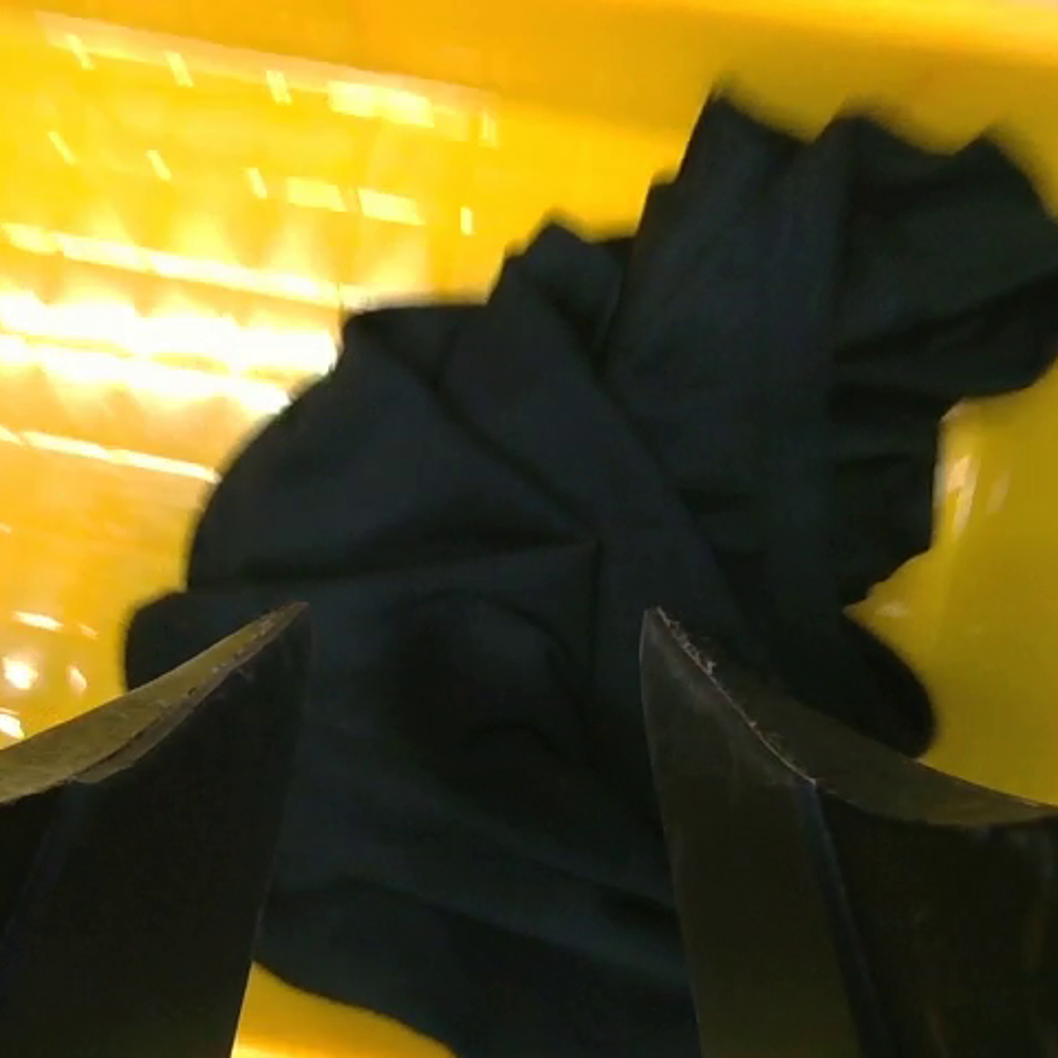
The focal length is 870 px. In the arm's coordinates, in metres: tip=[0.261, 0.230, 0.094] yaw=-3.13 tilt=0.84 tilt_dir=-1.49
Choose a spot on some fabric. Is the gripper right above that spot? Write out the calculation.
Fabric: pixel (679, 417)
Spot straight below the gripper: (486, 614)
Offset right in the picture ≈ 0.037 m
Offset up in the picture ≈ 0.039 m
Picture right, in the arm's axes = (cos(yaw), sin(yaw)) = (cos(-3.13), sin(-3.13)) = (-1.000, -0.012)
Picture up, in the arm's axes = (-sin(yaw), cos(yaw)) = (0.012, -1.000)
Move = offset right · picture right + offset up · picture up = 0.037 · (-1.000, -0.012) + 0.039 · (0.012, -1.000) = (-0.037, -0.039) m
Target = tip + move = (0.261, 0.230) + (-0.037, -0.039) = (0.224, 0.191) m
Length of the move = √((-0.037)² + (-0.039)²) = 0.054 m
Lined up (within 0.02 m)? 0.054 ≥ 0.02, so no
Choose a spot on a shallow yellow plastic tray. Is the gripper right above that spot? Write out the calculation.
Shallow yellow plastic tray: pixel (78, 243)
Spot straight below the gripper: (486, 614)
Offset right in the picture ≈ -0.117 m
Offset up in the picture ≈ 0.090 m
Picture right, in the arm's axes = (cos(yaw), sin(yaw)) = (cos(-3.13), sin(-3.13)) = (-1.000, -0.012)
Picture up, in the arm's axes = (-sin(yaw), cos(yaw)) = (0.012, -1.000)
Move = offset right · picture right + offset up · picture up = -0.117 · (-1.000, -0.012) + 0.090 · (0.012, -1.000) = (0.118, -0.089) m
Target = tip + move = (0.261, 0.230) + (0.118, -0.089) = (0.379, 0.141) m
Length of the move = √(0.118² + (-0.089)²) = 0.148 m
Lined up (within 0.02 m)? 0.148 ≥ 0.02, so no
